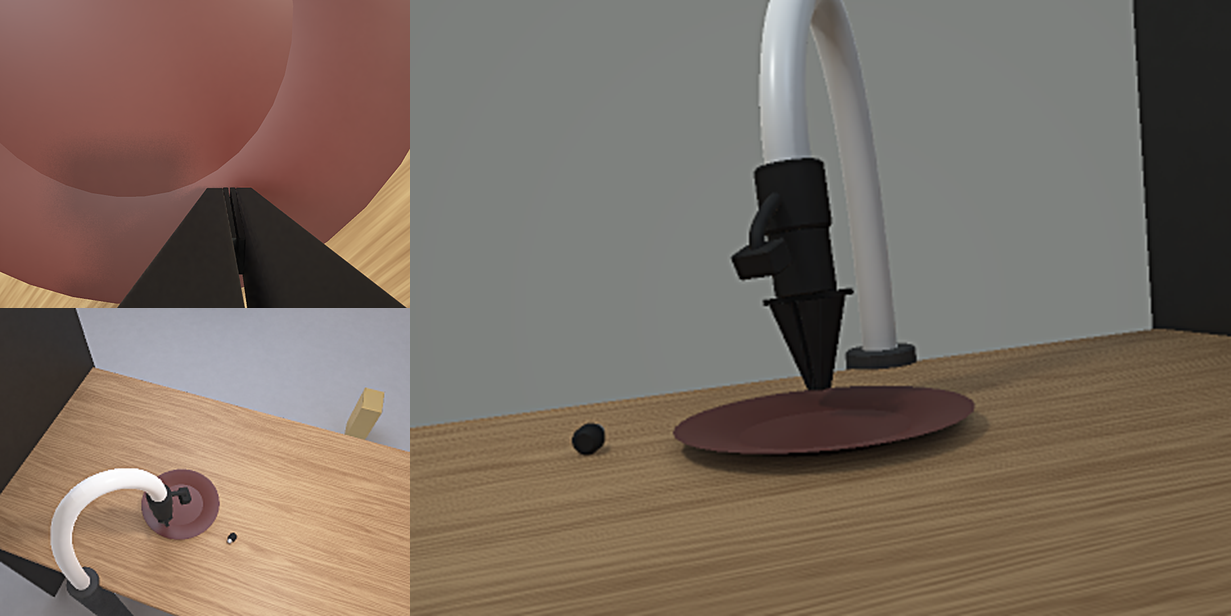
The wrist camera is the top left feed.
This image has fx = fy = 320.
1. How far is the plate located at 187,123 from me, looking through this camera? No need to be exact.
Around 14 cm.
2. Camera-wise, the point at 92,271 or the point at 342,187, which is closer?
The point at 342,187.
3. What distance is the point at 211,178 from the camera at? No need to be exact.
Around 14 cm.
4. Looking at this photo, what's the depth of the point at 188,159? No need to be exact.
Around 14 cm.
